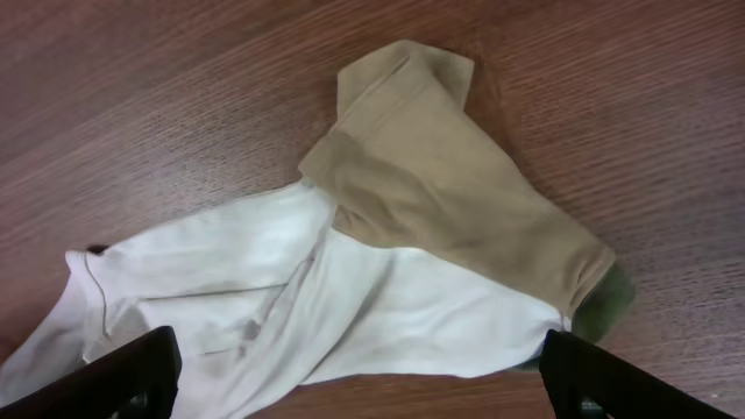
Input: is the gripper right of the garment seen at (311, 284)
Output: yep
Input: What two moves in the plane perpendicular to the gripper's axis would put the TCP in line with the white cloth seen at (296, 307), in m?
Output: 0.040 to the left; 0.063 down
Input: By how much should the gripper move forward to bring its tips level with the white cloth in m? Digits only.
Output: 0.091
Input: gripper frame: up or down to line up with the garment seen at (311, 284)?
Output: down
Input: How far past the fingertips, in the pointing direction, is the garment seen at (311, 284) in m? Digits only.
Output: 0.096
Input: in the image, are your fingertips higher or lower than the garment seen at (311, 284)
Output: lower
